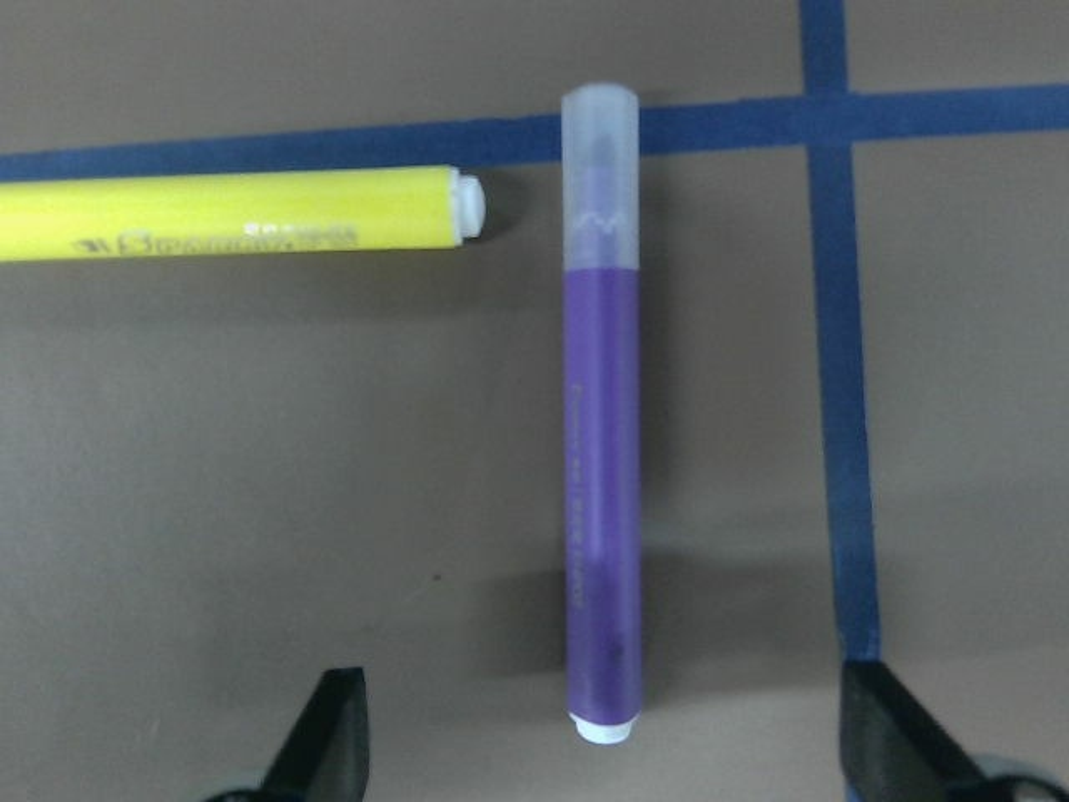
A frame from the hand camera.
Question: What would the pen measure tip to tip in mm?
Answer: 135 mm

Question: From the camera, how far is the pen in mm?
Answer: 157 mm

Question: Edge to edge, how wide is the pen in mm?
Answer: 15 mm

